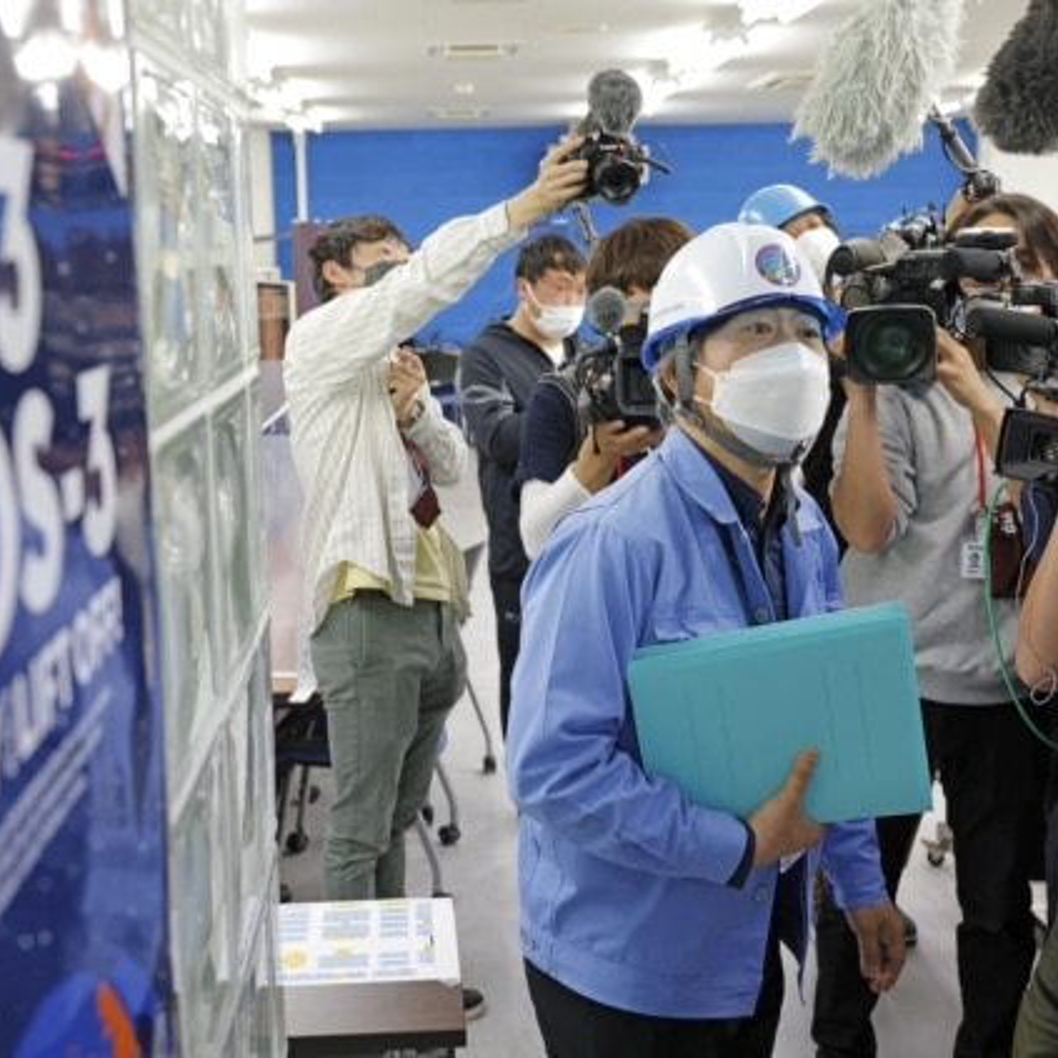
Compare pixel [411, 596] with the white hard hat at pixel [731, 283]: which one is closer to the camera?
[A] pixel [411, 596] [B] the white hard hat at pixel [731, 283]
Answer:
B
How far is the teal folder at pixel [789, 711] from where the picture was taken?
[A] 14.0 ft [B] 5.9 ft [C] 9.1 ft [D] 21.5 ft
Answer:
B
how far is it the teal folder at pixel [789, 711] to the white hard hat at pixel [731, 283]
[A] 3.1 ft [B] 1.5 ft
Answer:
B
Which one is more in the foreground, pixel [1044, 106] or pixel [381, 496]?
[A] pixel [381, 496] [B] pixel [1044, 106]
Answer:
B
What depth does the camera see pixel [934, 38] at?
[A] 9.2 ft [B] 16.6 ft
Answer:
A
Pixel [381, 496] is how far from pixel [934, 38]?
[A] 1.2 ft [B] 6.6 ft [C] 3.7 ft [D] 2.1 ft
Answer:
C
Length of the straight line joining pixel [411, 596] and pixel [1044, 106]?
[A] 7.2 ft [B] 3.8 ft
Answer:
B
